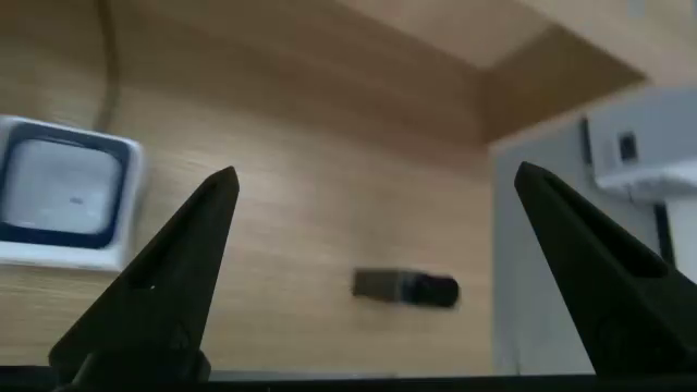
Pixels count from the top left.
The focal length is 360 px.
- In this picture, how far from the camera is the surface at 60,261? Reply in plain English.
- Roughly 281 mm from the viewpoint.
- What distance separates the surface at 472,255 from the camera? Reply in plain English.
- About 545 mm from the camera.
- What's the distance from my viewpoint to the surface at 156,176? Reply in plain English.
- The depth is 361 mm.
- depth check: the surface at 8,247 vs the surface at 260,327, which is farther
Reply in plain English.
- That would be the surface at 260,327.
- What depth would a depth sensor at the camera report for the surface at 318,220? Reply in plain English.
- The surface at 318,220 sits about 438 mm away.
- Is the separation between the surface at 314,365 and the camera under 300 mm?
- no
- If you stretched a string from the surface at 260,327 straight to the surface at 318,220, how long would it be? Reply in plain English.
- About 138 mm, straight-line.
